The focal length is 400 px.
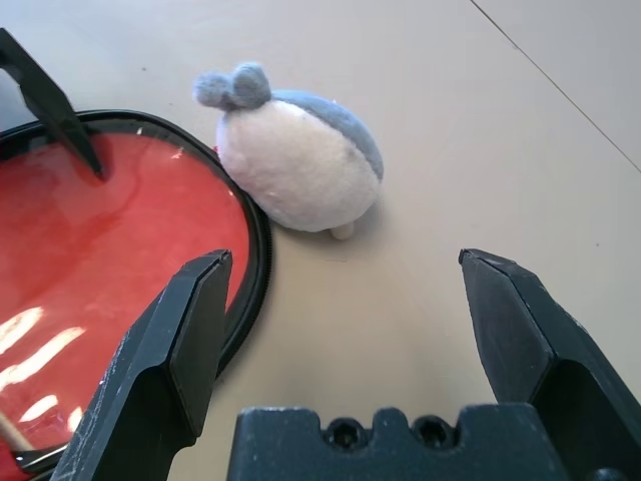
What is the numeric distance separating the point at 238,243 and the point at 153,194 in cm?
5.8

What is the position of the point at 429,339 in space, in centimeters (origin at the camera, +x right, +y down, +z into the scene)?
(6.7, 5.7, 23.0)

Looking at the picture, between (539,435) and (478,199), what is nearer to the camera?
(539,435)

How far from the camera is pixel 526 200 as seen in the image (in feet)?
0.966

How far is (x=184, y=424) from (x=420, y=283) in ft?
0.611

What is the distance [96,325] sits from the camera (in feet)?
0.623

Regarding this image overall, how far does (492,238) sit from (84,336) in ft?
0.826

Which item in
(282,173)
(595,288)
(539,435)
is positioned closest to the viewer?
(539,435)

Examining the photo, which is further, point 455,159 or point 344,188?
point 455,159

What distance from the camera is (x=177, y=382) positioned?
80mm

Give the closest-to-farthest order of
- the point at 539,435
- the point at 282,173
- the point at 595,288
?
the point at 539,435, the point at 282,173, the point at 595,288

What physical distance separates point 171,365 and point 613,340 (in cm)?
28.5

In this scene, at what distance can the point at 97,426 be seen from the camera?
66 mm

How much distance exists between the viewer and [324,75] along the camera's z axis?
31.5 centimetres

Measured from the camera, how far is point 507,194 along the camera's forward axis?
29.3cm

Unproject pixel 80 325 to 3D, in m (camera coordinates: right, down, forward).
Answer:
(-0.112, 0.040, 0.188)

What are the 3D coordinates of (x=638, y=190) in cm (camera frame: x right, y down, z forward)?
(26.8, -4.1, 32.3)

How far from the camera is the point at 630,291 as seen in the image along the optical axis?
0.899 ft

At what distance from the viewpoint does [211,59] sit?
301 mm

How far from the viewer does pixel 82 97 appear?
26.2 cm

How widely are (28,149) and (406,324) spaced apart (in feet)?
0.790

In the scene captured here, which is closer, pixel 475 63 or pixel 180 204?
pixel 180 204

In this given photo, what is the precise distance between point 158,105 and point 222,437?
0.701ft
